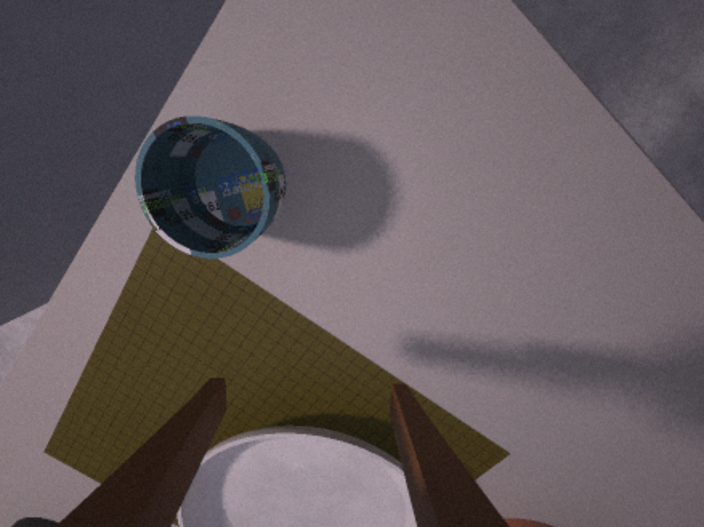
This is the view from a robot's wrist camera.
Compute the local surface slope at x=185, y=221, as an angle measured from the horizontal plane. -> 87 degrees
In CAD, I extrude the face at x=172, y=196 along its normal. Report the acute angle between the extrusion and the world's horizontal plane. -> 3 degrees
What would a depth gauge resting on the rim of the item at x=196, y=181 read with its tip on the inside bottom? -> 4.3 cm
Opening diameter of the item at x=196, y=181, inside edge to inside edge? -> 5.5 cm
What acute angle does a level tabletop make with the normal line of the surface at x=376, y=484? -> 90 degrees
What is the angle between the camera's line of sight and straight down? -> 19 degrees
